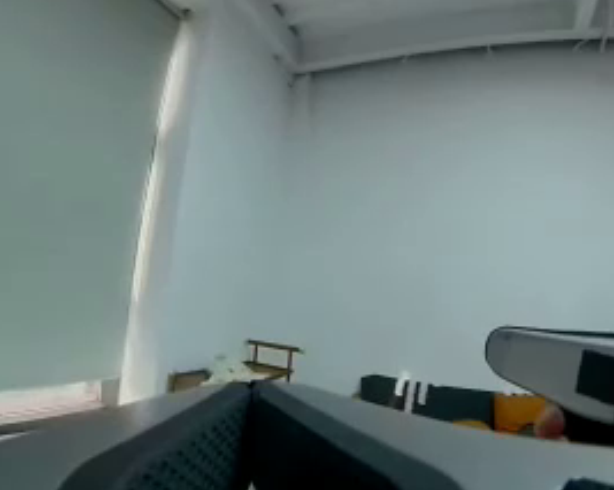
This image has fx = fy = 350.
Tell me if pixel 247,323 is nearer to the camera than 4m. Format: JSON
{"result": true}
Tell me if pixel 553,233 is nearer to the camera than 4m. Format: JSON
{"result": true}
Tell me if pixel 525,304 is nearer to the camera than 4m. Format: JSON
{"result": true}
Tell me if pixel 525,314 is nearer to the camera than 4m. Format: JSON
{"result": true}
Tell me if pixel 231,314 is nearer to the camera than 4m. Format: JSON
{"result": true}
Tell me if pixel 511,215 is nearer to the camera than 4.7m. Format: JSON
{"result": true}
